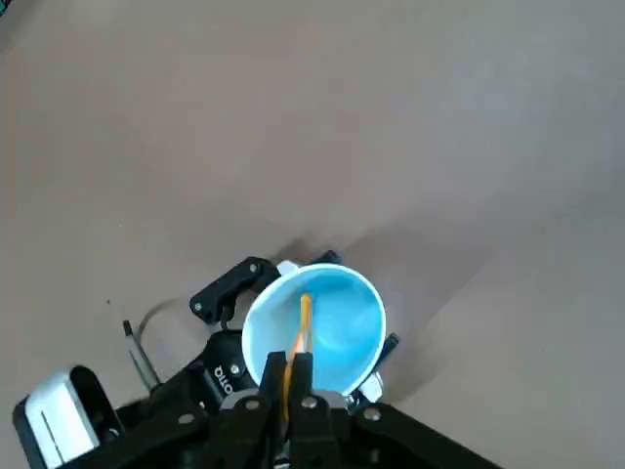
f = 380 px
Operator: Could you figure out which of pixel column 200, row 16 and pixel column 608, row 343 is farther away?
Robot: I think pixel column 200, row 16.
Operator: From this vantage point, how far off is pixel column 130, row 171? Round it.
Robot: Estimated at 34 centimeters.
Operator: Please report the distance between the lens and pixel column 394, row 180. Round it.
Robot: Maybe 27 centimeters.
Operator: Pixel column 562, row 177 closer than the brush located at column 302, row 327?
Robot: no
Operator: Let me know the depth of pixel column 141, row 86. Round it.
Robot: It's 34 centimeters away.
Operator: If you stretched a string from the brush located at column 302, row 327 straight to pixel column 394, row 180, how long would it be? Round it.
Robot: About 13 centimeters.
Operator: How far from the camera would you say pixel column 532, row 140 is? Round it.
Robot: Around 25 centimeters.
